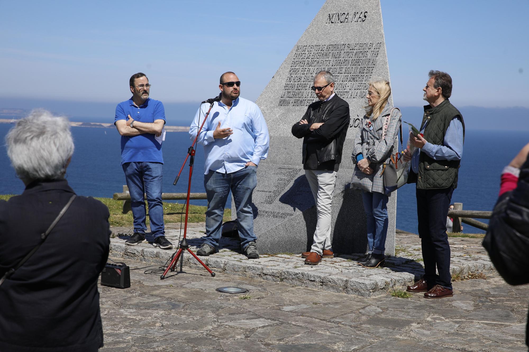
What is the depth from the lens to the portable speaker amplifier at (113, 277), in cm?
534.0
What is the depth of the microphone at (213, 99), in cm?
625.8
